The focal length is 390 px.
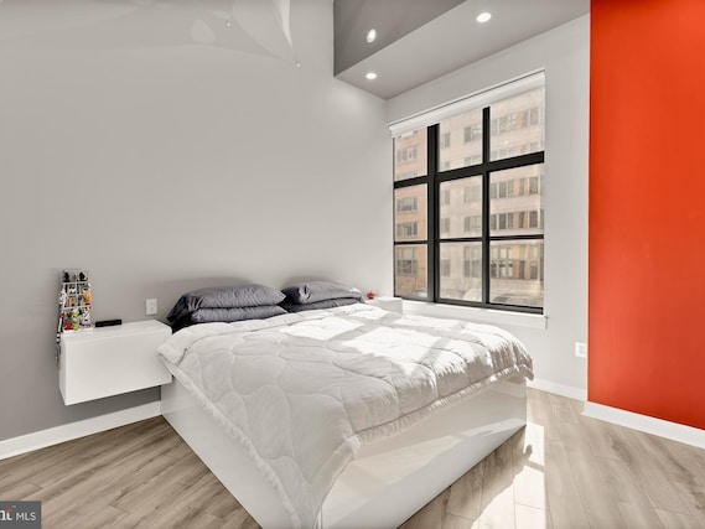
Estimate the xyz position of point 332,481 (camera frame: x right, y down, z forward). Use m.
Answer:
(-0.06, 0.66, 1.17)

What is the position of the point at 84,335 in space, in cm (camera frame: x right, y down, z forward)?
(-151, 40, 218)

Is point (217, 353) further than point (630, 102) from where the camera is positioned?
No

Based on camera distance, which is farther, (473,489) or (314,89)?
(314,89)

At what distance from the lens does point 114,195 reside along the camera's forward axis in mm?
2524

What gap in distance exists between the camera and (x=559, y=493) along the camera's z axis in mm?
1755

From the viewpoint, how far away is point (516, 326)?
333cm

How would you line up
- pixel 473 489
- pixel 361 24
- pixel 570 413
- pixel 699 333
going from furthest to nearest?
pixel 361 24
pixel 570 413
pixel 699 333
pixel 473 489

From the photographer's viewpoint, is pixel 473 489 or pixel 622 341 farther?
pixel 622 341

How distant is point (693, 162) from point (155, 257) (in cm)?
343

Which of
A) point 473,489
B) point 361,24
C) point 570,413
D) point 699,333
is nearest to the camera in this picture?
point 473,489

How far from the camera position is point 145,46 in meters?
2.65

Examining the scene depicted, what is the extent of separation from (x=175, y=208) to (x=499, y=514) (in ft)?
8.74

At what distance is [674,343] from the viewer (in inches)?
91.4

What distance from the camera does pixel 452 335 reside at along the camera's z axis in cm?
217

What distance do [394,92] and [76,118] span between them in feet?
9.78

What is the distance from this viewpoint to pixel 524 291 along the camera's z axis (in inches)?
136

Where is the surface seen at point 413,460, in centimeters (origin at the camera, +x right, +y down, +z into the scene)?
(25, 80, 157)

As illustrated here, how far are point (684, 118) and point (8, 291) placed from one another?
13.2ft

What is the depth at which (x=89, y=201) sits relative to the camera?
2428mm

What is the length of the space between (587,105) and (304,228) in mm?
2452

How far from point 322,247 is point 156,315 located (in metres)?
1.58

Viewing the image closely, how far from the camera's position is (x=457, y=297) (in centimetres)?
398
